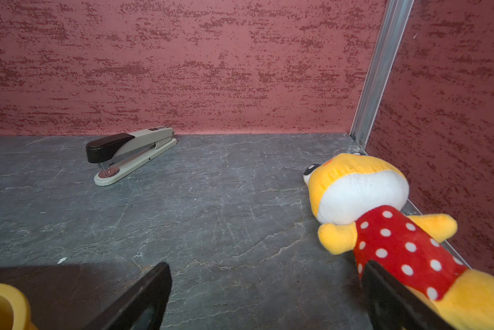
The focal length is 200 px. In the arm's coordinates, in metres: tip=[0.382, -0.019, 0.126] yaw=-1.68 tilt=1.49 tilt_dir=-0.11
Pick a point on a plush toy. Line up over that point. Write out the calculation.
Plush toy: pixel (366, 197)
Going straight down, the gripper lands: below the image
Offset right in the image ≈ 0.107 m
Offset up in the image ≈ 0.104 m
Image right, in the arm's axes = (cos(yaw), sin(yaw)) = (cos(-1.68), sin(-1.68)) = (-0.109, -0.994)
Image up, in the arm's axes = (-sin(yaw), cos(yaw)) = (0.994, -0.109)
Move = offset right × image right + offset up × image up = 0.107 × (-0.109, -0.994) + 0.104 × (0.994, -0.109) = (0.092, -0.118) m
Target = tip + move = (0.382, -0.019) + (0.092, -0.118) = (0.474, -0.137) m
Length of the move = √(0.092² + (-0.118)²) = 0.150 m
Lined up to begin with (within 0.02 m)? 0.150 ≥ 0.02, so no
